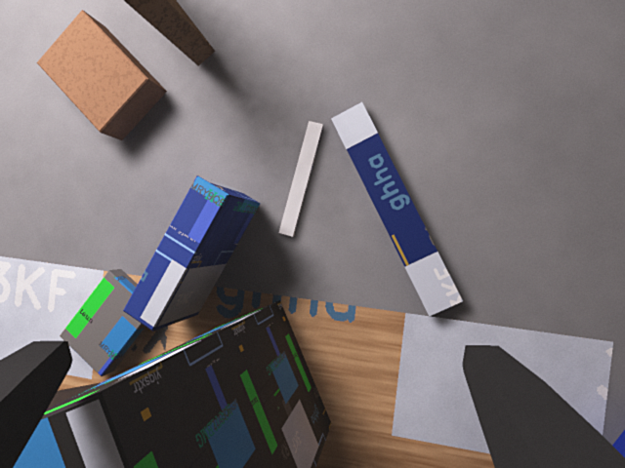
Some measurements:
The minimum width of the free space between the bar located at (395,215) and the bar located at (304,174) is 0.2 in.
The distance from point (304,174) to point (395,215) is 2.3 in.
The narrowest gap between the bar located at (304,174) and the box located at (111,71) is 3.8 in.
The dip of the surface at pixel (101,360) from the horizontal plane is 0 deg.
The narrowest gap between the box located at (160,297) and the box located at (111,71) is 3.0 in.
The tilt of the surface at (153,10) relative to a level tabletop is 90 deg.
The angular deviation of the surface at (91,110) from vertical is 90 deg.
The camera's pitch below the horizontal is 80 deg.
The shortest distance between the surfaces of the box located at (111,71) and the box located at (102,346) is 3.3 in.
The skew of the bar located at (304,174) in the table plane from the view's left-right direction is 75 deg.
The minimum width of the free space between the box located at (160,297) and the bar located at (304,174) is 0.7 in.
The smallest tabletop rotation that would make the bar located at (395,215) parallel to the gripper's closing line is 64 deg.
